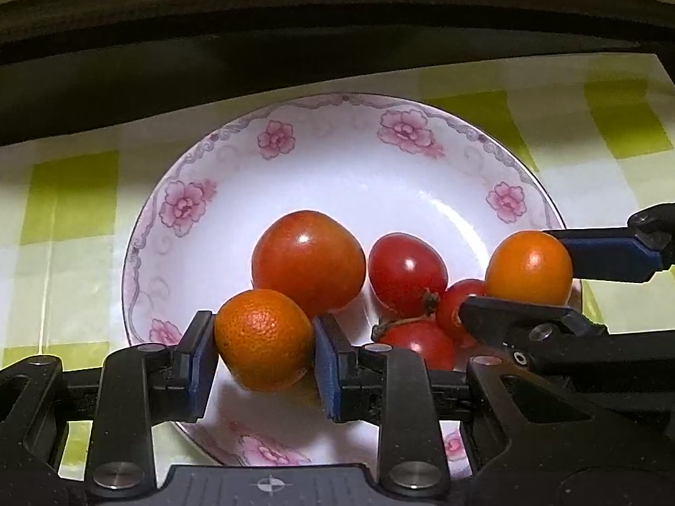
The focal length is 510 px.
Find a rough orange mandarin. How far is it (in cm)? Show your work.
Location: (263, 350)
Opposite edges: (264, 289), (264, 392)
Apparent size = 392 - 289 = 103 px
Real size ≈ 2.9 cm
Depth = focal length * real size / apparent size = 510 * 2.9 / 103 = 14.4 cm
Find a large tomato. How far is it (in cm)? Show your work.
Location: (309, 261)
Opposite edges: (261, 236), (362, 289)
Apparent size = sqrt((362 - 261)^2 + (289 - 236)^2) = 114 px
Real size ≈ 4.2 cm
Depth = focal length * real size / apparent size = 510 * 4.2 / 114 = 18.8 cm
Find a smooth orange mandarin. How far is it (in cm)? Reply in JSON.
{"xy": [529, 269], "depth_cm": 15.0}
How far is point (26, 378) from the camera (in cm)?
8.4
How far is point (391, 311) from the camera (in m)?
0.191
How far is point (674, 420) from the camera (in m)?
0.067
